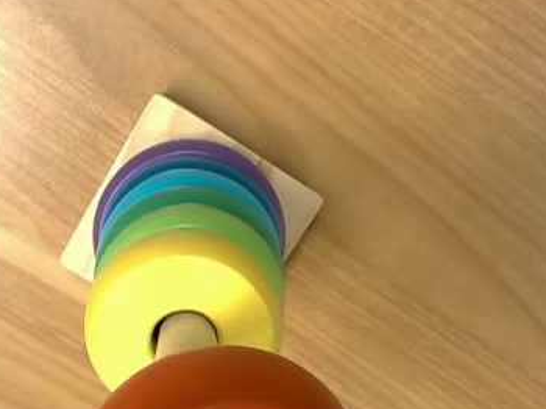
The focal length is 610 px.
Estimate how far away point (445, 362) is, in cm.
30.7
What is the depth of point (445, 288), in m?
0.295
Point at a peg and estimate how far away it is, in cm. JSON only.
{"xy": [184, 331], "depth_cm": 13.6}
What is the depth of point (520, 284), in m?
0.297
